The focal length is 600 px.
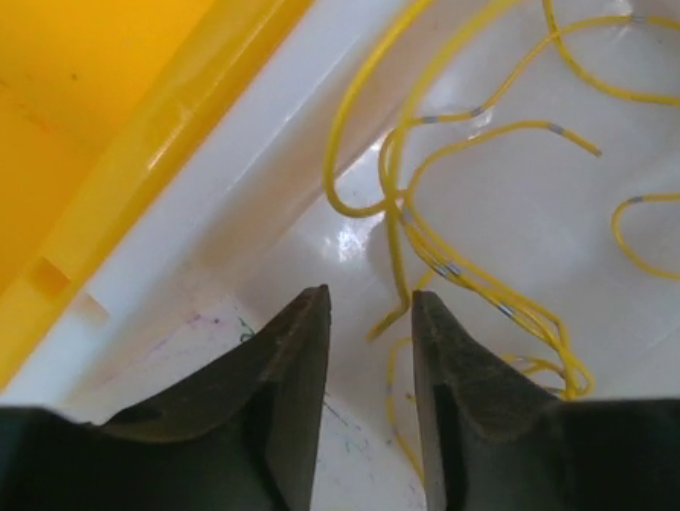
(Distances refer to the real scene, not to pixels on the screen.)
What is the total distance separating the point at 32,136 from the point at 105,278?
3.32 inches

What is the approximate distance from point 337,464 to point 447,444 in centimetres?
11.7

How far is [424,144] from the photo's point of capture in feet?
0.53

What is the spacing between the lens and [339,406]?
0.18 m

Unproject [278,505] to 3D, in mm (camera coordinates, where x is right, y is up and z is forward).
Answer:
(-9, -36, 88)

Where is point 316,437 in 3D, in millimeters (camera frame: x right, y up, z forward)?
(-5, -38, 127)

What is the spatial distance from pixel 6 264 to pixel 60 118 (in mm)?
65

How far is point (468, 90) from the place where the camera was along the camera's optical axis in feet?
0.50

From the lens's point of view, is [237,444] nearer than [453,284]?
Yes

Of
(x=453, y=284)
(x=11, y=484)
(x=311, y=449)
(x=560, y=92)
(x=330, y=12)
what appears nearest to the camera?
(x=11, y=484)

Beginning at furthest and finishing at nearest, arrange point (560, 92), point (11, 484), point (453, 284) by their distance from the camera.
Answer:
1. point (453, 284)
2. point (560, 92)
3. point (11, 484)

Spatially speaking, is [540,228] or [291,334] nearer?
[291,334]

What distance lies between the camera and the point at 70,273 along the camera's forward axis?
0.392 feet

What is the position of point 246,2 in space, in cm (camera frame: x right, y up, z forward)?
(-1.6, 4.3, 10.1)

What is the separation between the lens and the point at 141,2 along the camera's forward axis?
17.2 cm

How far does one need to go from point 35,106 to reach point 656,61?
17.8cm

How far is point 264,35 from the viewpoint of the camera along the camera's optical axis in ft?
0.33

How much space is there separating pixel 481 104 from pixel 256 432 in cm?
10.9

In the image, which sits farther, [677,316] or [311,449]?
[677,316]

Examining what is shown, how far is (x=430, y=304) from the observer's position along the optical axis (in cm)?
12.8

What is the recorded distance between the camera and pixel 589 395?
16.8 centimetres

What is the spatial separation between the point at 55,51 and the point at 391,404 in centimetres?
14.6

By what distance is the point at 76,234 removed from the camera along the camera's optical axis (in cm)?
11.8
